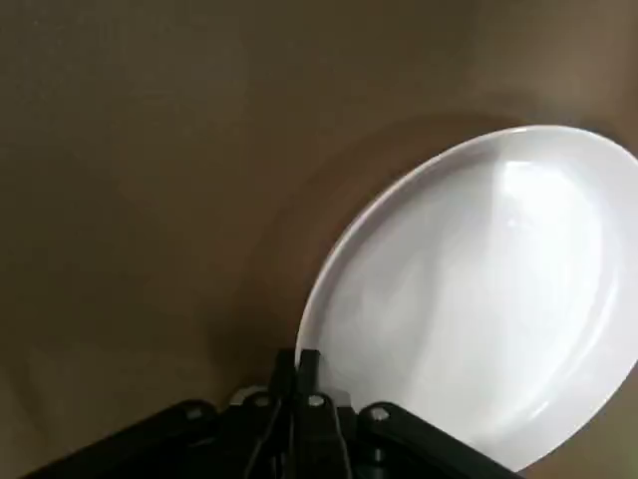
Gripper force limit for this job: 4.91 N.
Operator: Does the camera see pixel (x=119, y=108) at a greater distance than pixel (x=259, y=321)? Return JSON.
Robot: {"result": false}
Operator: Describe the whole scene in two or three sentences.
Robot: A shiny white plate fills much of the right side of the view, with its rim between or right beside the tips of a black gripper at the bottom. Behind it is a plain brown surface with soft shadows. Bright light reflects off the right part of the plate.
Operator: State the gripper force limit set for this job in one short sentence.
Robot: The gripper force limit is 4.91 N.
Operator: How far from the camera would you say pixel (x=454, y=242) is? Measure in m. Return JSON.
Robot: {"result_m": 0.165}
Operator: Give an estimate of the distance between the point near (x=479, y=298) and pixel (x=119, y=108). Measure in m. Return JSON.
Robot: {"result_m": 0.163}
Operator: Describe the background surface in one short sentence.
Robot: It is a plain brown surface with soft shadows on it.
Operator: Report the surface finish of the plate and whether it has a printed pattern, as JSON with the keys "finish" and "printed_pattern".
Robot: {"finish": "glossy", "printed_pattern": false}
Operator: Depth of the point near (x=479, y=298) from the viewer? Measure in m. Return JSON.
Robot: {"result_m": 0.178}
